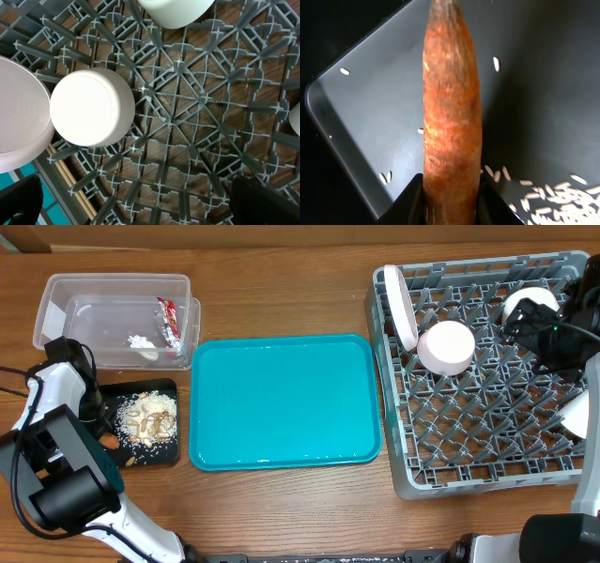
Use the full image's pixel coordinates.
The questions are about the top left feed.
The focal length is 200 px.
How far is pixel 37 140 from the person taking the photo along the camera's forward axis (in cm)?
25.9

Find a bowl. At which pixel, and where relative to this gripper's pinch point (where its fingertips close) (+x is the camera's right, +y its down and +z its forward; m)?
(92, 107), offset (-0.065, -0.040, 0.156)

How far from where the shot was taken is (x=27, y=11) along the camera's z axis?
0.958 ft

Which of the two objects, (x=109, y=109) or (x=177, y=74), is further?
(x=177, y=74)

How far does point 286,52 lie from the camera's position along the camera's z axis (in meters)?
0.297

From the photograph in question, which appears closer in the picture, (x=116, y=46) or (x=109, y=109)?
(x=109, y=109)

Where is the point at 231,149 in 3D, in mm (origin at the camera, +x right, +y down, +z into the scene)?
(121, 54, 311)

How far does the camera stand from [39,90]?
0.984ft

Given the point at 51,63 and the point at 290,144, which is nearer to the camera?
the point at 290,144

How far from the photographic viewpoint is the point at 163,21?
26.3cm

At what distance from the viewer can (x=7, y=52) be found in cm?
33.0

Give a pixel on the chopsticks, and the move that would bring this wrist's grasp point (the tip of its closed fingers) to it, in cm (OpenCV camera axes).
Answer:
(65,175), offset (-13.7, 7.2, 23.9)

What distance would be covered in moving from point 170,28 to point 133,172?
0.229m

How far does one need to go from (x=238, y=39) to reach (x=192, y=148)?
173 millimetres

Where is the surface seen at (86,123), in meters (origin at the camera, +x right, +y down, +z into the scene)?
(-0.081, 0.015, 0.254)

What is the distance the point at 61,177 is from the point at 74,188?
0.079 m

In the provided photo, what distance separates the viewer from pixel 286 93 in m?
0.297

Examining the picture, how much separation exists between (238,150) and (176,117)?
102mm

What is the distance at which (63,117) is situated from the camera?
0.258 meters
